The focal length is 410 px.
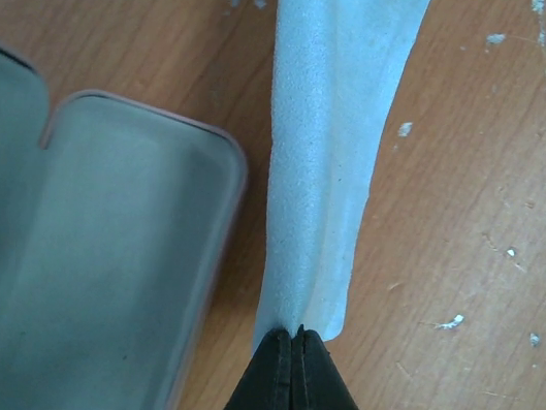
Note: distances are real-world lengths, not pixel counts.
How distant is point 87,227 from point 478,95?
15.0 centimetres

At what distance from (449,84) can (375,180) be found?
0.04 m

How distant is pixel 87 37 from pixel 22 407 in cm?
13.5

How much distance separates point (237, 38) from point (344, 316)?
0.11 m

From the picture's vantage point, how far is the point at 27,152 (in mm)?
148

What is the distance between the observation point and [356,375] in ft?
0.47

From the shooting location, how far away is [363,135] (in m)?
0.14

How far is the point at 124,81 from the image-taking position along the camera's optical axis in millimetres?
148

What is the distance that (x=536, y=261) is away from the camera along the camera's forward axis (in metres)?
0.14

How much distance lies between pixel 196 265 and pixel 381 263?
66 mm

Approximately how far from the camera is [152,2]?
0.15m

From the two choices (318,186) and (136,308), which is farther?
(136,308)

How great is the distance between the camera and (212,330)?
0.14 metres

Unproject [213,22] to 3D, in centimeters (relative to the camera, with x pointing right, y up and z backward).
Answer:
(-2.2, 6.7, -14.9)

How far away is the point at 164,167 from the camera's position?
14.4 centimetres

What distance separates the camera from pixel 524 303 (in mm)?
145

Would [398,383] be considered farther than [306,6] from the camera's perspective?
Yes

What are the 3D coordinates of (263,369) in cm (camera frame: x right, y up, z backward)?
(-0.2, -2.9, -7.2)

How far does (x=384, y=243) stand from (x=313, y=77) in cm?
7.1

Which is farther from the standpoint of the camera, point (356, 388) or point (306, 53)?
point (356, 388)

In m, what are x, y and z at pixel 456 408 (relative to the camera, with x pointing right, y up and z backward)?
(0.067, -0.074, -0.144)
